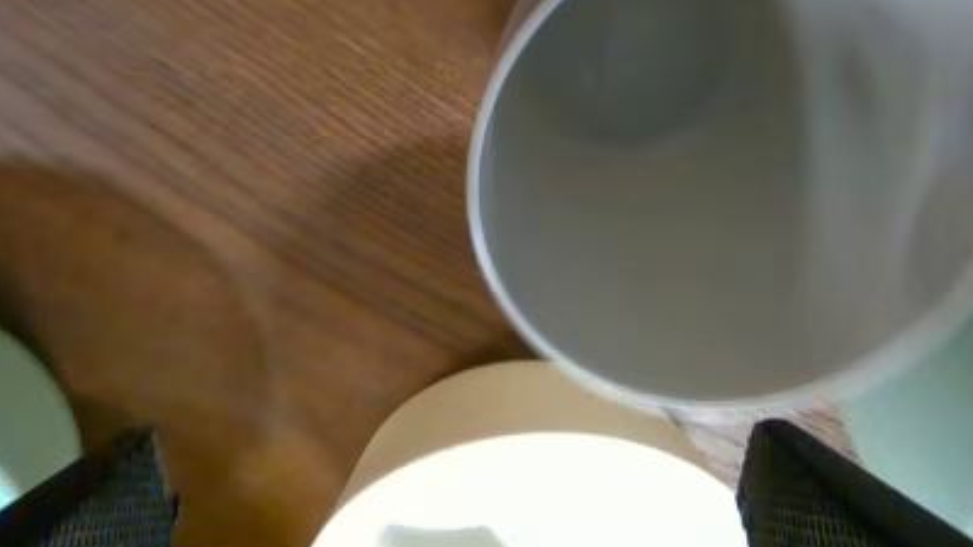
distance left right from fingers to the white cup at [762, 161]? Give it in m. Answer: Right: 0.062 metres.
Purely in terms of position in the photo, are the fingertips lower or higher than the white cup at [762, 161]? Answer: Lower.
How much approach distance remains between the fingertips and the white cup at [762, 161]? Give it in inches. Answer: 3.0 inches.
